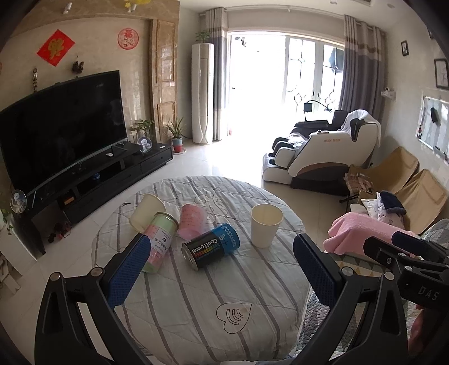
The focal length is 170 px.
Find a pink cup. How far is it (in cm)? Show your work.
Location: (192, 221)
Endpoints: (180, 220), (205, 224)
Size in pixels = sqrt((205 - 180)^2 + (224 - 220)^2) = 25 px
Physical size: about 5.9 cm
Distance from the camera = focal length * physical size / size in pixels = 170 * 5.9 / 25 = 40.1 cm
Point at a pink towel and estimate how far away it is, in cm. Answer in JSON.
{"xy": [350, 231], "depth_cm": 61.7}
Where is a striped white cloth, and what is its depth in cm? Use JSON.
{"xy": [239, 308], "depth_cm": 25.8}
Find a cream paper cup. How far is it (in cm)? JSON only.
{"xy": [267, 217], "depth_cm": 39.4}
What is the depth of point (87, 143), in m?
1.334
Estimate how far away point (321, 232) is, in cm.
130.7
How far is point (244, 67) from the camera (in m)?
2.758
